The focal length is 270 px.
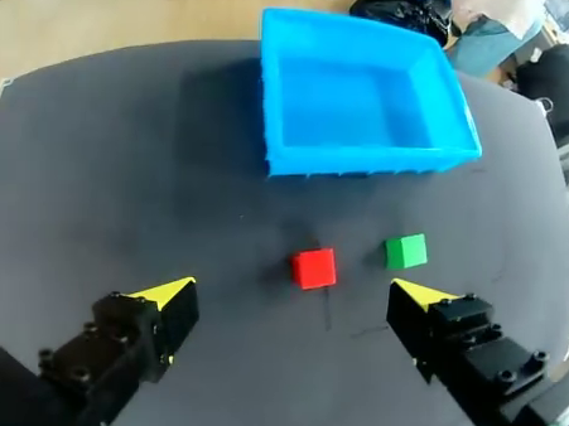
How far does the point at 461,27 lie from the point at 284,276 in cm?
248.4

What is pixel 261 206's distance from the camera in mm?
249

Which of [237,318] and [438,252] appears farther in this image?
[438,252]

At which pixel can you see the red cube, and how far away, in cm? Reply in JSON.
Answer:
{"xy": [314, 267], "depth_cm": 21.7}

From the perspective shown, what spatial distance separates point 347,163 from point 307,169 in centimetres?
3.8

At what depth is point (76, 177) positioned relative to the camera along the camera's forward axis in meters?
0.219

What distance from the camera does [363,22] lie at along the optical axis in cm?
22.4

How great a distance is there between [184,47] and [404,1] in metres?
1.414

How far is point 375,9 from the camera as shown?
1069mm

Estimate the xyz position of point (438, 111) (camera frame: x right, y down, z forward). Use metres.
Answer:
(0.190, -0.121, 0.269)

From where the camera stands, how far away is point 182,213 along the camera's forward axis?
0.235 m

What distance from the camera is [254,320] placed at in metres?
0.229

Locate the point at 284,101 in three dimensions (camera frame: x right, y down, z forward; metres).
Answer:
(0.000, -0.118, 0.263)

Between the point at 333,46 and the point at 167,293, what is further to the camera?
the point at 333,46

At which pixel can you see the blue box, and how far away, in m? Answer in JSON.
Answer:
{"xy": [358, 110], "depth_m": 0.280}

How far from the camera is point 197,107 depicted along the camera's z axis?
25.5 centimetres

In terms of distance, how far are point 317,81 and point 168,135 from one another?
0.575ft

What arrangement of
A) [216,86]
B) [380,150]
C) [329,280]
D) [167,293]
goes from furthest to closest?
[216,86] → [329,280] → [380,150] → [167,293]

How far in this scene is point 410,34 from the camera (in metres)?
0.236

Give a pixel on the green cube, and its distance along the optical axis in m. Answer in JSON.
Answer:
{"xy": [405, 251], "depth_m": 0.231}
